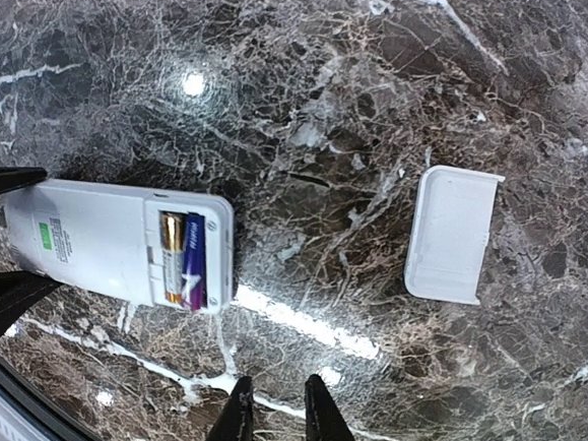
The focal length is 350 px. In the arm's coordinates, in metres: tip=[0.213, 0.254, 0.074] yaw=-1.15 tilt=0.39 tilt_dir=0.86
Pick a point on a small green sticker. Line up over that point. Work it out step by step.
Small green sticker: pixel (42, 225)
Spot straight below the gripper: (303, 312)
Gap right in the picture ≈ -0.132 m
Gap up in the picture ≈ 0.041 m
Picture right, in the arm's axes = (cos(yaw), sin(yaw)) = (cos(-1.15), sin(-1.15)) = (0.408, -0.913)
Picture up, in the arm's axes = (-sin(yaw), cos(yaw)) = (0.913, 0.408)
Move = gap right × picture right + gap up × picture up = -0.132 × (0.408, -0.913) + 0.041 × (0.913, 0.408) = (-0.016, 0.137) m
Goal = tip + move = (0.213, 0.254) + (-0.016, 0.137) = (0.197, 0.391) m
Length of the move = √((-0.016)² + 0.137²) = 0.138 m
Lined up to begin with (within 0.02 m)? 0.138 ≥ 0.02, so no
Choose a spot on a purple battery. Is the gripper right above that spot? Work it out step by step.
Purple battery: pixel (193, 272)
Spot straight below the gripper: (303, 312)
Gap right in the picture ≈ -0.045 m
Gap up in the picture ≈ 0.021 m
Picture right, in the arm's axes = (cos(yaw), sin(yaw)) = (cos(-1.15), sin(-1.15)) = (0.408, -0.913)
Picture up, in the arm's axes = (-sin(yaw), cos(yaw)) = (0.913, 0.408)
Move = gap right × picture right + gap up × picture up = -0.045 × (0.408, -0.913) + 0.021 × (0.913, 0.408) = (0.001, 0.050) m
Goal = tip + move = (0.213, 0.254) + (0.001, 0.050) = (0.214, 0.304) m
Length of the move = √(0.001² + 0.050²) = 0.050 m
Lined up (within 0.02 m)? 0.050 ≥ 0.02, so no
